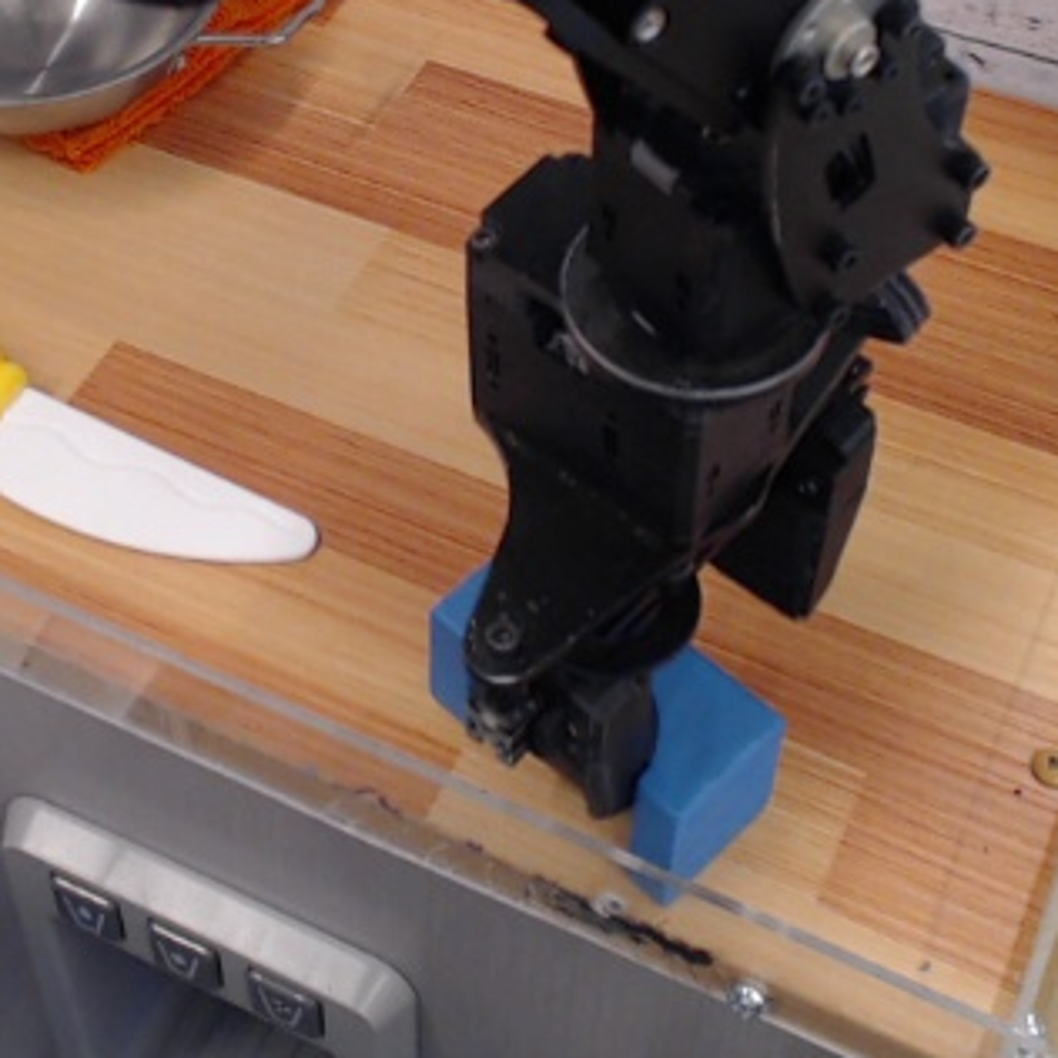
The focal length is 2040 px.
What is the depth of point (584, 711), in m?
0.321
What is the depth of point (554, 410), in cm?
32.3
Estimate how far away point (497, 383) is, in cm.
33.1
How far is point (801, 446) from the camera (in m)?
0.356
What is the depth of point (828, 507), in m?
0.359
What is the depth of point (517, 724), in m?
0.324
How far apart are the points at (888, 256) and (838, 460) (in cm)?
8.2
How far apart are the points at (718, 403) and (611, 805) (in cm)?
9.6
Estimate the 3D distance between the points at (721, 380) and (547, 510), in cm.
5.2
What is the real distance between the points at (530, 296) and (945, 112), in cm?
6.6
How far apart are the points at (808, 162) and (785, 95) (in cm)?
1.6
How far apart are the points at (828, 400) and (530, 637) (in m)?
0.078
